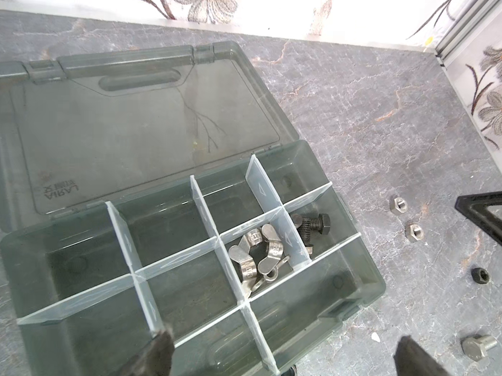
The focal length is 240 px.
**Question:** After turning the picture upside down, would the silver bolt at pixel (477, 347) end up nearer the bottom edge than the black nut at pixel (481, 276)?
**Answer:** no

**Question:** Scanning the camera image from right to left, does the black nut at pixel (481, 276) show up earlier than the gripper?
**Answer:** yes

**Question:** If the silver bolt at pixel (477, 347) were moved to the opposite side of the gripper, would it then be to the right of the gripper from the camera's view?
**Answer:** no

